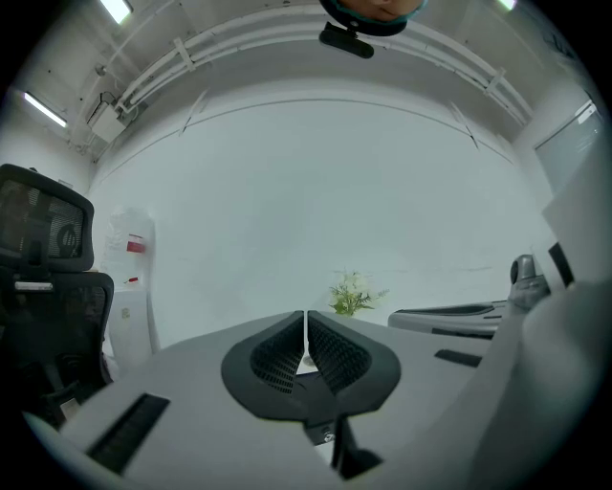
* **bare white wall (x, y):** <307, 211>
